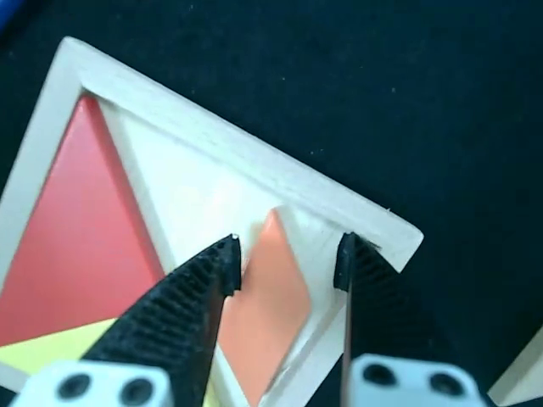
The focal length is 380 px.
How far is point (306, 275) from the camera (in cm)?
13.8
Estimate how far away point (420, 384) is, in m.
0.074
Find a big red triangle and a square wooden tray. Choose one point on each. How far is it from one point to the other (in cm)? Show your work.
Big red triangle: pixel (75, 224), depth ≈ 12.5 cm
Square wooden tray: pixel (216, 138), depth ≈ 12.2 cm
Gap in the image plane ≈ 5.4 cm
Depth gap = 12.5 - 12.2 = 0.3 cm
Total distance = sqrt(gap in the image plane^2 + depth gap^2) = sqrt(5.4^2 + 0.3^2) = 5.4 cm
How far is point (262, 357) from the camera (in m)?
0.145
